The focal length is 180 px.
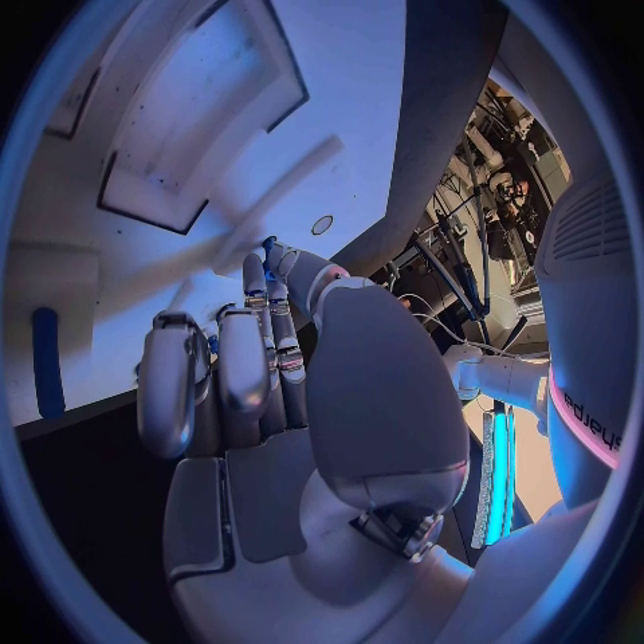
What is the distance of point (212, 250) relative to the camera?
10.7 cm

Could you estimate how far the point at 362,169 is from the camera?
125mm

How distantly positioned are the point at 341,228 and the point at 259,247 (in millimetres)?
102

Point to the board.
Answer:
[160, 136]

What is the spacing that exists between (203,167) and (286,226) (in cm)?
8.2

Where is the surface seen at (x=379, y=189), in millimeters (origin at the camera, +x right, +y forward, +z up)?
(66, 167, 113)

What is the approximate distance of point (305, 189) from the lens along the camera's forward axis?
10.8cm

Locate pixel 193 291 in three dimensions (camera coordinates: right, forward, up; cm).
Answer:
(-10.1, 12.6, 1.9)

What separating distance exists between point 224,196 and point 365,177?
0.119m

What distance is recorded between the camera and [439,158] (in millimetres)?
163

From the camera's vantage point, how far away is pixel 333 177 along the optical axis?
0.115 meters

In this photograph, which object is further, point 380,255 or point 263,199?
point 380,255

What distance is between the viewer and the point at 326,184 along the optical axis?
0.384 feet

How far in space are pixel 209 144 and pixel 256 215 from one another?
0.059m

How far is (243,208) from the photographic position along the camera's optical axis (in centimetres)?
9.6

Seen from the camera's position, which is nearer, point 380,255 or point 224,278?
point 224,278

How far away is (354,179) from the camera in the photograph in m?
0.131

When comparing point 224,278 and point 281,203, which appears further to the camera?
point 224,278
